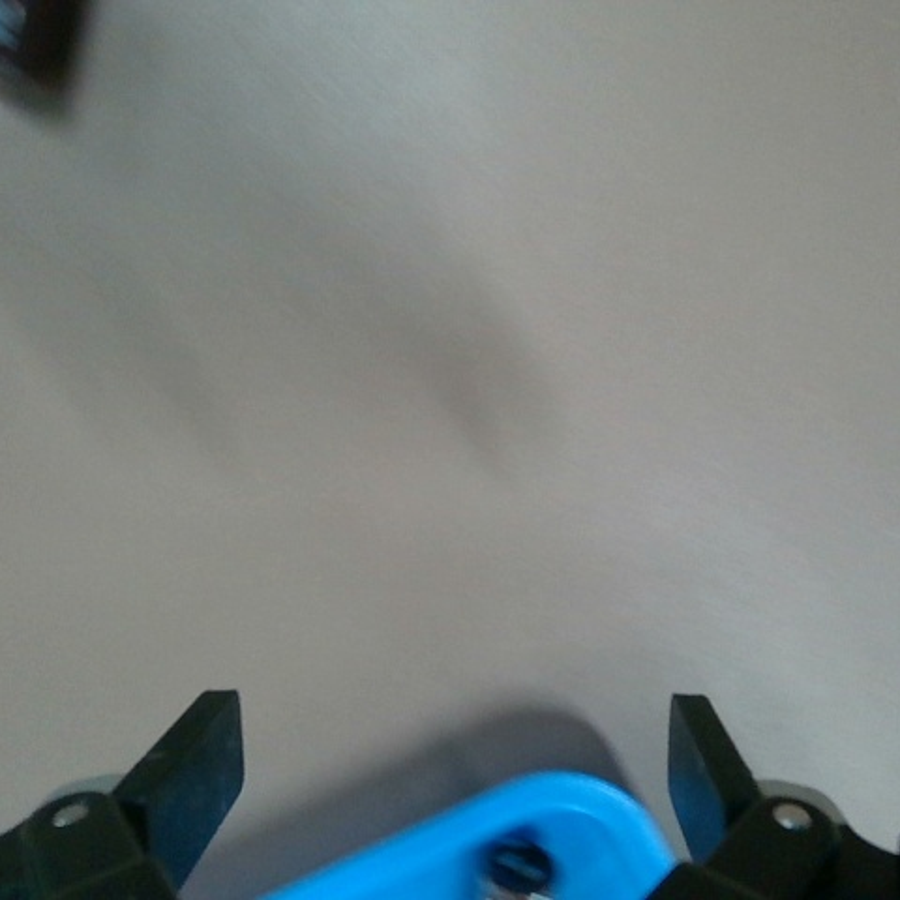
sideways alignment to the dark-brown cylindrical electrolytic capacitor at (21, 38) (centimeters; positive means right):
-14
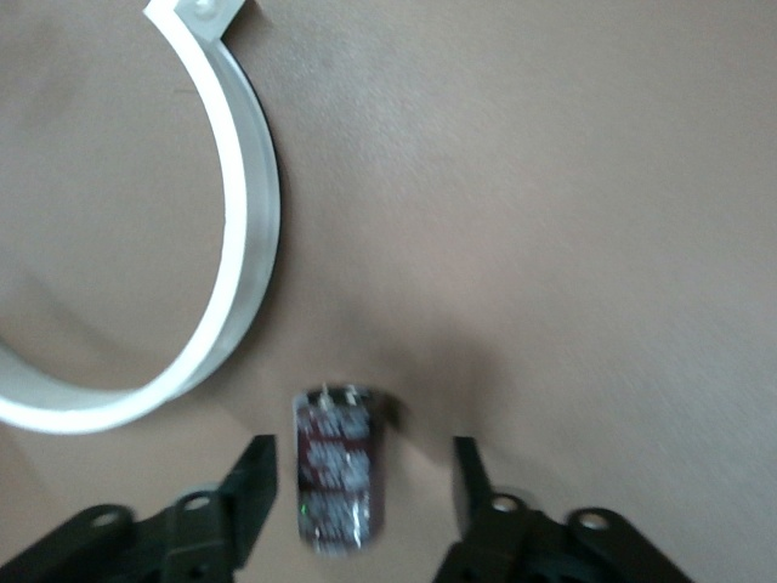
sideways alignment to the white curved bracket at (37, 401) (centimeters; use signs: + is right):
-13
